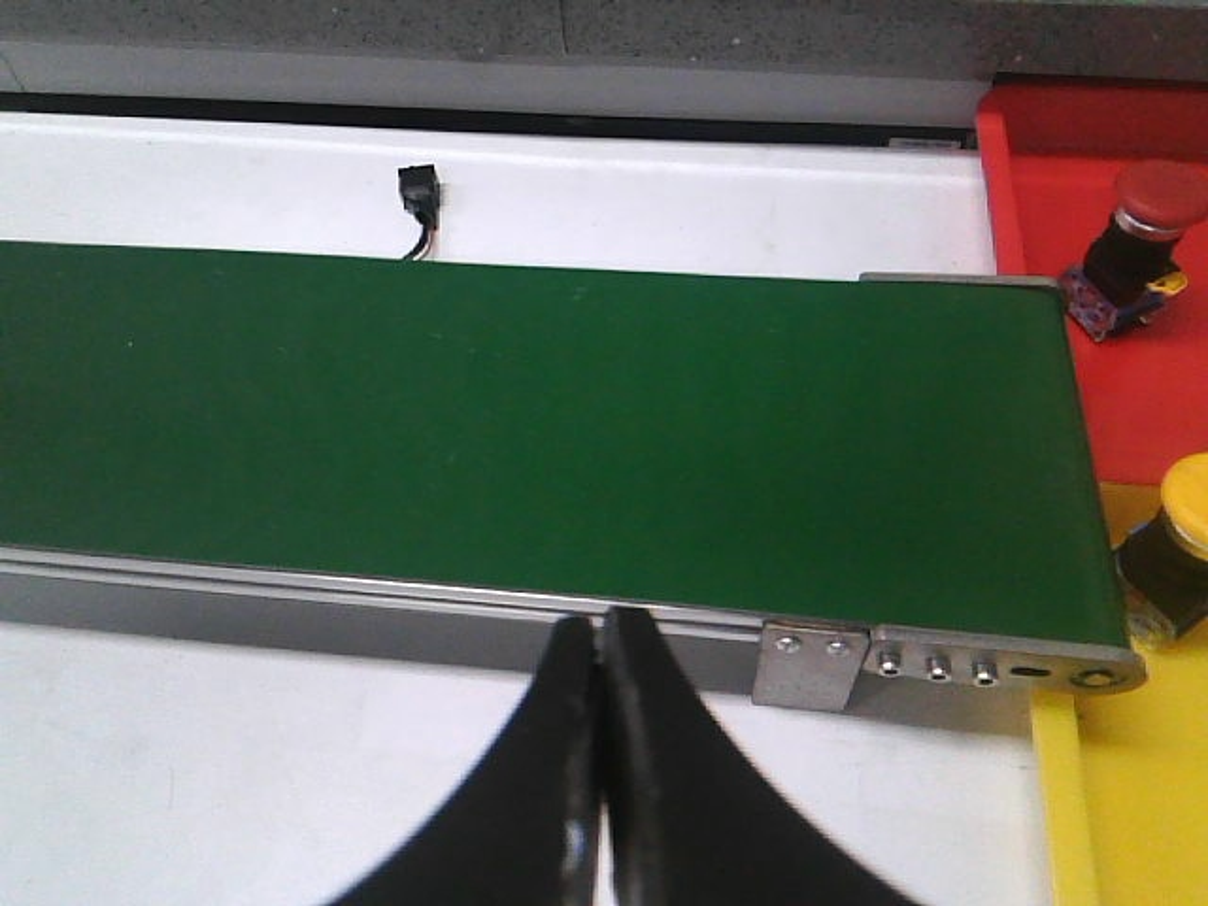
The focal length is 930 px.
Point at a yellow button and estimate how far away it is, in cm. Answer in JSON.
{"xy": [1186, 514], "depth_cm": 29.9}
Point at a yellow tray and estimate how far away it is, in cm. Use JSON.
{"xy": [1133, 812], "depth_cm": 31.4}
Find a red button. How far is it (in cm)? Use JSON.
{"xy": [1142, 208], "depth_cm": 37.7}
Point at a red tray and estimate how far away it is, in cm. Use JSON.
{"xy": [1057, 170], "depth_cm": 50.0}
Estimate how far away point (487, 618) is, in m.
0.32
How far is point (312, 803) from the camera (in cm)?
33.9
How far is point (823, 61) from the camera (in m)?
0.48
